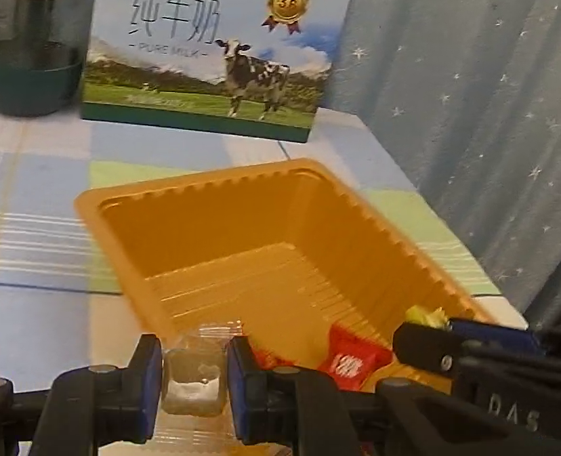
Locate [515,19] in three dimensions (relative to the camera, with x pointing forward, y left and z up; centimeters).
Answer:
(86.2, -47.8, 39.9)

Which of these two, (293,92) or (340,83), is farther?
(340,83)

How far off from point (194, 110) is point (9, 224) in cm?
26.6

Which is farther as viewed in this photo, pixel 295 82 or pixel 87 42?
pixel 295 82

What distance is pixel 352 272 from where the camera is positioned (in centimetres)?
39.4

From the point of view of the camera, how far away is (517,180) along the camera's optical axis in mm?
1087

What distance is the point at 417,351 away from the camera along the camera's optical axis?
197 millimetres

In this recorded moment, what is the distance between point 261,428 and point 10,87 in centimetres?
49.0

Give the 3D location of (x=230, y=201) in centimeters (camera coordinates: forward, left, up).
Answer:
(37.3, 3.7, 2.0)

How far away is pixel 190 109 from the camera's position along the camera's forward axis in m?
0.551

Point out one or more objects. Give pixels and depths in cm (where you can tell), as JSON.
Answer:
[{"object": "dark green jar", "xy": [26, 40], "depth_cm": 44.0}, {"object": "clear wrapper", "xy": [191, 383]}, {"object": "orange tray", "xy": [210, 196], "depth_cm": 35.7}, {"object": "blue milk box", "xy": [213, 36], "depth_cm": 51.0}]

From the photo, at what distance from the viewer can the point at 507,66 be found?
93.7 cm

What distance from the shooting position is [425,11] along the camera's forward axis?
771mm

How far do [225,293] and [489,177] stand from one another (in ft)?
3.037

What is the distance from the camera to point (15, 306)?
0.966 ft

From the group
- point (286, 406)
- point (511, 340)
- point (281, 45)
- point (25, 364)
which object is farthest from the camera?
point (281, 45)

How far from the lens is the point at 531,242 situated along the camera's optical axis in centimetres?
113.0

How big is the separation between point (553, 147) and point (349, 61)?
574mm
